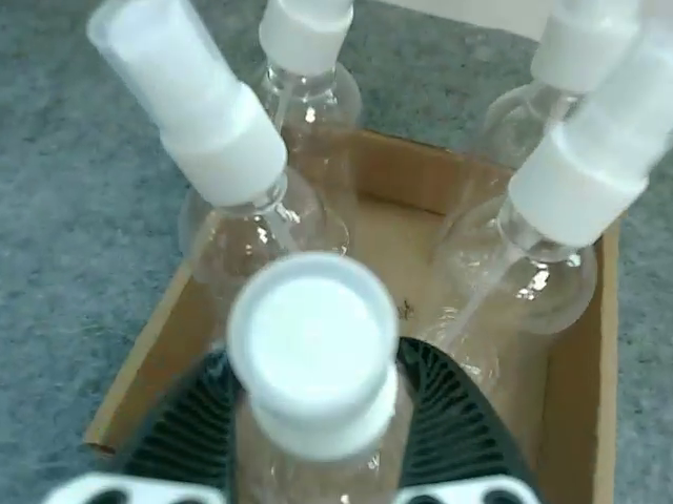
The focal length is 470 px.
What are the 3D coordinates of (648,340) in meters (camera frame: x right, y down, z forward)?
(0.131, 0.039, 0.208)

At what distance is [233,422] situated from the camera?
0.092m

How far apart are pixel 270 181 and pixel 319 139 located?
0.051m

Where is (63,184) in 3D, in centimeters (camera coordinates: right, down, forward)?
(-14.3, -3.4, 23.9)

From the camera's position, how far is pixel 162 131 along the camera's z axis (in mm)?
94

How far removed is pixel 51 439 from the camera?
179 millimetres

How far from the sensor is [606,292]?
0.174 metres

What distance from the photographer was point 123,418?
148 mm

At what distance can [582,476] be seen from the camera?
0.146 metres

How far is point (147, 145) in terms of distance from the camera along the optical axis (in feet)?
0.834

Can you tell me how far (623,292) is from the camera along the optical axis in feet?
0.721

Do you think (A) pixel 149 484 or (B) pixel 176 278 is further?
(B) pixel 176 278

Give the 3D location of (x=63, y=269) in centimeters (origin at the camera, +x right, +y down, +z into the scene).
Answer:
(-12.9, 0.8, 21.5)

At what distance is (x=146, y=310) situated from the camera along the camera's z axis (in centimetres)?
20.6

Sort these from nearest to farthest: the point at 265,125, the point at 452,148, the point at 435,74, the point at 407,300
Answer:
the point at 265,125
the point at 407,300
the point at 452,148
the point at 435,74

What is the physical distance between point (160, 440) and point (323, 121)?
3.99 inches

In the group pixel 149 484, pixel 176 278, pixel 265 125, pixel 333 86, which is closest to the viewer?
pixel 149 484

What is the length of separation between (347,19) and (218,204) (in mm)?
60

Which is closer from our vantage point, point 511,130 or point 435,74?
point 511,130

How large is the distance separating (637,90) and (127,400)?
0.511 ft

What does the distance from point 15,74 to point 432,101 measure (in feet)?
0.809

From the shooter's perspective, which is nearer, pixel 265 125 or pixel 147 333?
pixel 265 125

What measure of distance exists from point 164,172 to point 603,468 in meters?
0.226
